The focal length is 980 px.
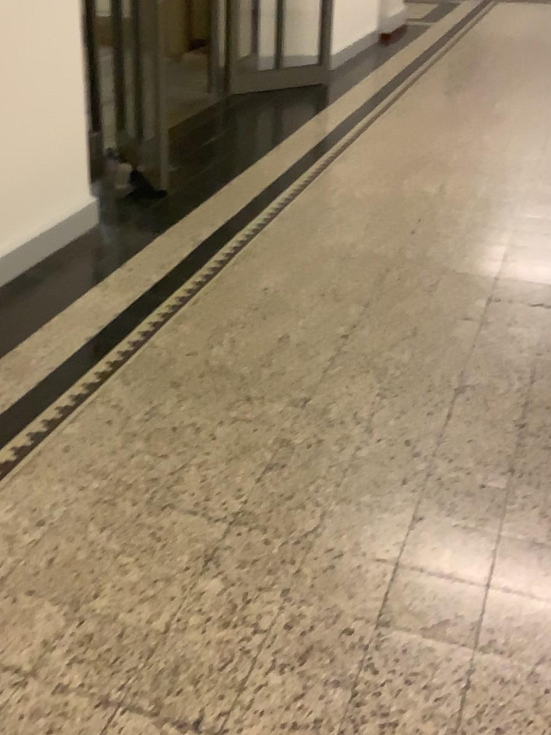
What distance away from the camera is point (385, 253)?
13.1 ft

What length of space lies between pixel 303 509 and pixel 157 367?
33.8 inches

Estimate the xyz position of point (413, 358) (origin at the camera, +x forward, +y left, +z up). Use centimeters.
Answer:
(320, -44, 3)

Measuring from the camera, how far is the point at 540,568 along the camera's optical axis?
7.52 ft

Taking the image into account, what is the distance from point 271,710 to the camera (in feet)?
6.21

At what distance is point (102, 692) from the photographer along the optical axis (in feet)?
6.26

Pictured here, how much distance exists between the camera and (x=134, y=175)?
457 cm

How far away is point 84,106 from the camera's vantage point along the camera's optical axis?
13.4 feet

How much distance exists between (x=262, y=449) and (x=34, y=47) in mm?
1898

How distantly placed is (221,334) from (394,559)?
1.24 metres

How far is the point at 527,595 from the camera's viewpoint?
221cm

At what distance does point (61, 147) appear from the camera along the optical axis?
392 cm

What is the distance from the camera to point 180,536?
2.34 metres

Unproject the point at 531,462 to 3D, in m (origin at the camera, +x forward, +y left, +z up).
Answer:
(2.68, -0.68, -0.25)

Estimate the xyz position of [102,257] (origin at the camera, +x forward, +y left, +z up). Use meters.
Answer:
(3.91, 0.70, 0.45)
